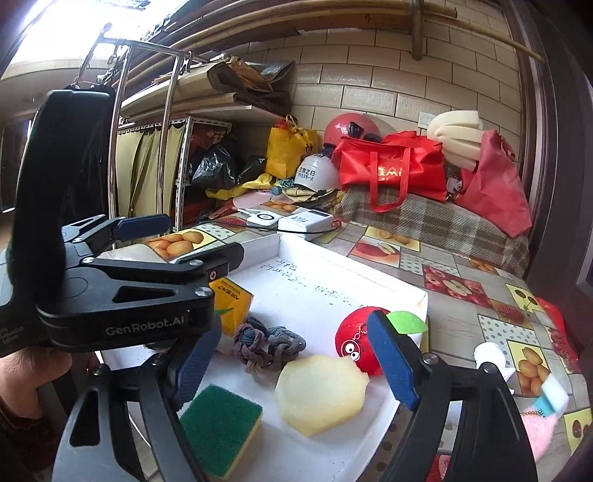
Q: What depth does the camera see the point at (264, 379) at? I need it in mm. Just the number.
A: 167
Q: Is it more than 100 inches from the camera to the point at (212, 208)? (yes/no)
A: no
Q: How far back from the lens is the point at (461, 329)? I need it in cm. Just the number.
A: 25.0
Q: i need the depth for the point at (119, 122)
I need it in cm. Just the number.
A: 112.3
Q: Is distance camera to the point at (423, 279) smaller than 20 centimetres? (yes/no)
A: no
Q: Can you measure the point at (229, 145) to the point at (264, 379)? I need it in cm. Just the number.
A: 109.6
